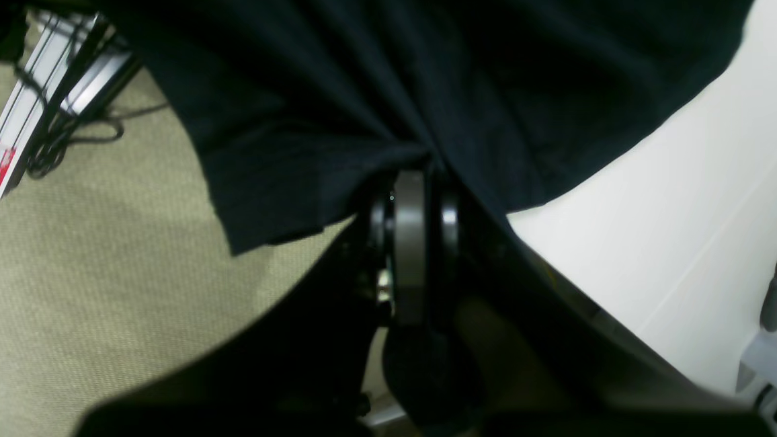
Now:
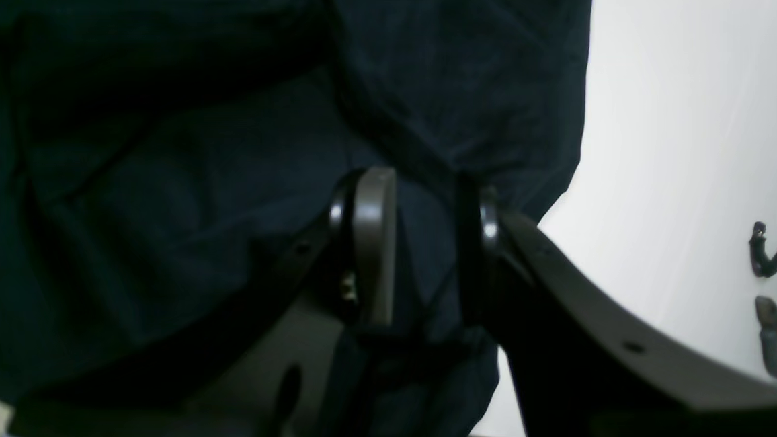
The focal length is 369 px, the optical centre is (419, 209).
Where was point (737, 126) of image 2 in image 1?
out of view
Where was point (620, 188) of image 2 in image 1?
[746, 80]
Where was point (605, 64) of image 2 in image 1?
out of view
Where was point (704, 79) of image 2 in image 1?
out of view
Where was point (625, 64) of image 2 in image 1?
out of view
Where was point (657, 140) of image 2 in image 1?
out of view
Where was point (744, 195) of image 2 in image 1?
out of view
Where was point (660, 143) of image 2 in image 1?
out of view
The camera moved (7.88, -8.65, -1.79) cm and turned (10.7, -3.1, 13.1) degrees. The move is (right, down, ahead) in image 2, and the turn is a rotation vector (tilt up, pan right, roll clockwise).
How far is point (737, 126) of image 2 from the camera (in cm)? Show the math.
Same point in image 1: out of view, so can't triangulate
Depth by eye: about 37.9 cm
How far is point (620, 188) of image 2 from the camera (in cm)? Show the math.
Same point in image 1: (746, 80)
Lens distortion: small
Corrected for the turn = (746, 80) rotated by (-10.7, 3.1, -13.1) degrees = (730, 78)
Shift in x = 730 - 620 = 110 px
Pixels from centre = 730 - 419 = 311 px
Depth = (focal length * move right - pixels from centre * move ahead) / shift = (369 * 7.88 - 311 * (-1.79)) / 110 = (2907.72 - (-556.69)) / 110 = 3464.41 / 110 = 31.5 cm
